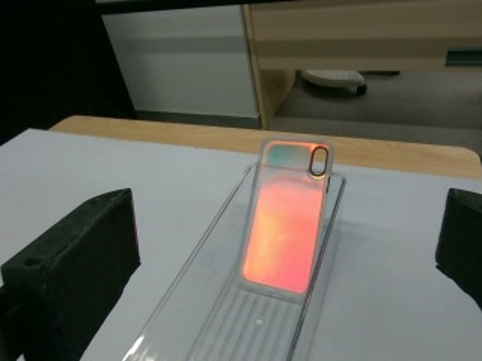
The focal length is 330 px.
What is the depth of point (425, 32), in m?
1.195
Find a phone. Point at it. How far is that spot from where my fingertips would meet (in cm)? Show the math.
Where the fingertips would meet: pixel (282, 199), depth ≈ 11.2 cm
Phone: pixel (295, 160), depth ≈ 31.8 cm
Ahead = object depth - fingertip depth = 31.8 - 11.2 = 20.6 cm
Right of the fingertips ≈ 2.9 cm
Down from the fingertips ≈ -2.6 cm
Distance = √(ahead² + right² + down²) = √(20.6² + 2.9² + (-2.6)²) = 21.0 cm
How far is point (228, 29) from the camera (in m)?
1.448
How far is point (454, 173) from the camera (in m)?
0.419
